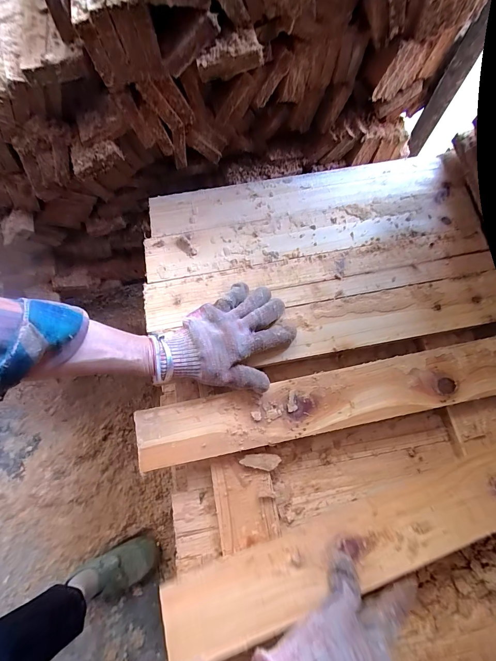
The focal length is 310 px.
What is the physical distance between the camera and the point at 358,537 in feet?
1.10

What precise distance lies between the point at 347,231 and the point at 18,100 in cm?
47.0

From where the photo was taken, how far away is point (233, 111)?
0.45 m

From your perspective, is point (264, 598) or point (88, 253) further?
point (88, 253)

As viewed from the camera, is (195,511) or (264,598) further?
(195,511)

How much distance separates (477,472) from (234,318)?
0.34 m

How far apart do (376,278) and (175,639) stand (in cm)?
47.7

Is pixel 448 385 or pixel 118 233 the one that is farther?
pixel 118 233

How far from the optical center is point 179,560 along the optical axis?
37.4 cm

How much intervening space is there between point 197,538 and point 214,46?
1.895ft

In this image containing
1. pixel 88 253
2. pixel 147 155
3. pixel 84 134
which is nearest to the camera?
pixel 84 134

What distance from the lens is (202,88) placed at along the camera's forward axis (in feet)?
1.37

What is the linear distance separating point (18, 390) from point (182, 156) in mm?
835

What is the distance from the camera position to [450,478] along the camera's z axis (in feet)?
1.18

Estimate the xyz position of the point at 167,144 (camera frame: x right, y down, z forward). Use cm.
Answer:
(-12.2, -28.1, 46.6)

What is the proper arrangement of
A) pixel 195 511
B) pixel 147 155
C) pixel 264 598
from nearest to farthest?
pixel 264 598 < pixel 195 511 < pixel 147 155

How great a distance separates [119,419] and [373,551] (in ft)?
2.45

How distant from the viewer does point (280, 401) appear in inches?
15.35

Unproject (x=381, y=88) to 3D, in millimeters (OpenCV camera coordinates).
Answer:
(205, -374, 475)

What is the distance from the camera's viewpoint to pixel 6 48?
15.58 inches

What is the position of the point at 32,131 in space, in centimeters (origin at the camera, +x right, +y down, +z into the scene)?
(-29.4, -27.2, 42.2)

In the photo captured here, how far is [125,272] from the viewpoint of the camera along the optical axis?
31.99 inches

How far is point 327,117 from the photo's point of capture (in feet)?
1.73
